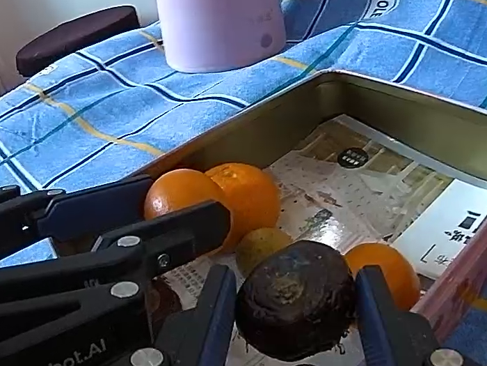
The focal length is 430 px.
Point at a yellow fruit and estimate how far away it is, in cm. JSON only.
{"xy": [261, 241], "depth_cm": 18.3}
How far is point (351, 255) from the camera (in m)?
0.162
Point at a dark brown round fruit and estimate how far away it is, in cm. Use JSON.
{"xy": [296, 304], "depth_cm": 10.7}
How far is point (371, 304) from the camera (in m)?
0.098
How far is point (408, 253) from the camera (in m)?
0.194
